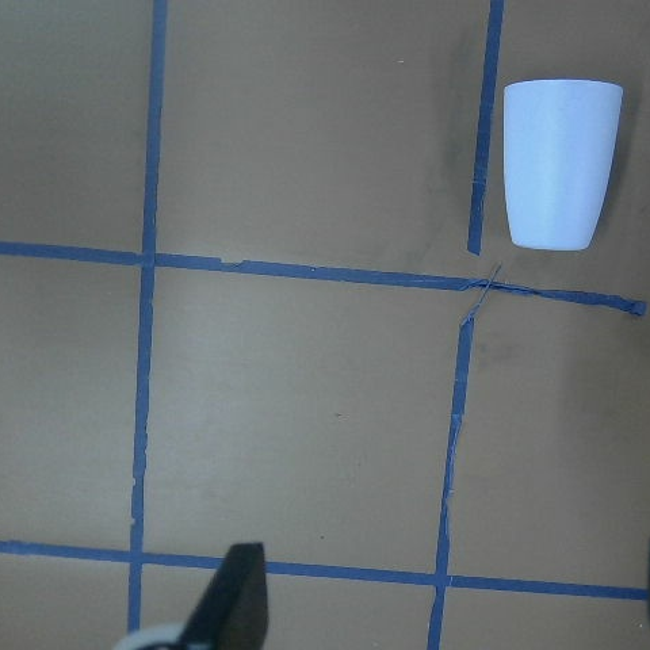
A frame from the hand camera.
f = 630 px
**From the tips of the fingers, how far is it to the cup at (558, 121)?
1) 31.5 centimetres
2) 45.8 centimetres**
1

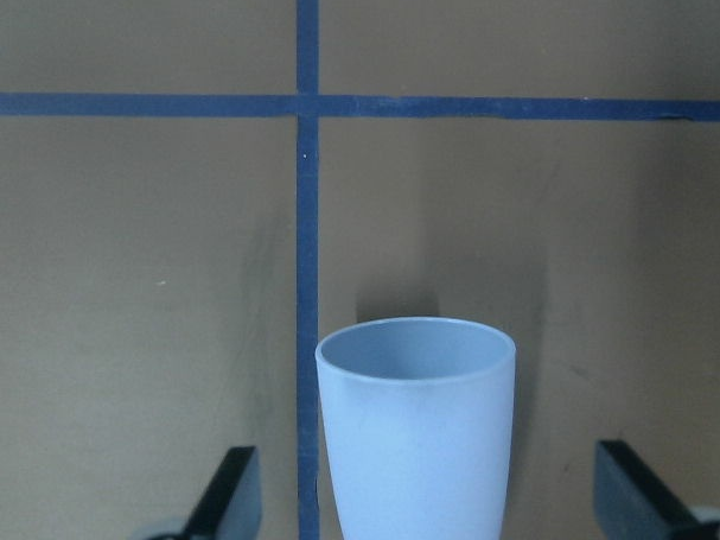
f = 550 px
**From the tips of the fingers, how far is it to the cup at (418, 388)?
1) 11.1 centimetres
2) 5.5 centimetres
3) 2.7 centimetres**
3

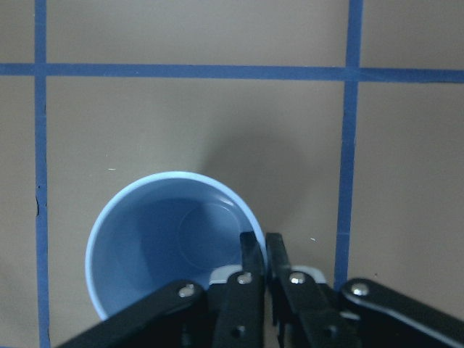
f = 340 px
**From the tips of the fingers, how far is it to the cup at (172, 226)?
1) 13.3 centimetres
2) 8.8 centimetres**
2

